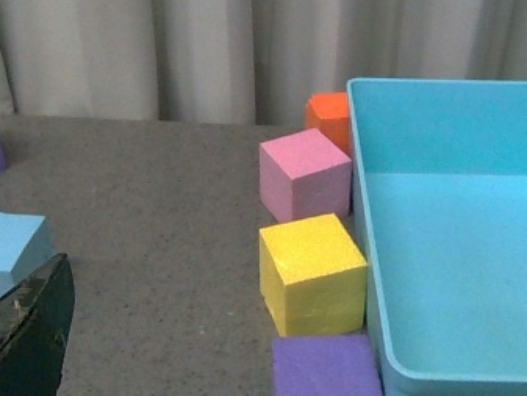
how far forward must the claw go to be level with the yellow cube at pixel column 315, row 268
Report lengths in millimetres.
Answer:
237
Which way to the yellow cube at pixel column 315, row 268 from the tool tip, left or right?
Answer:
right
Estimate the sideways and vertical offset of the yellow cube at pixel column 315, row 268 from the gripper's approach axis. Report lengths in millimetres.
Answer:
right by 24; down by 217
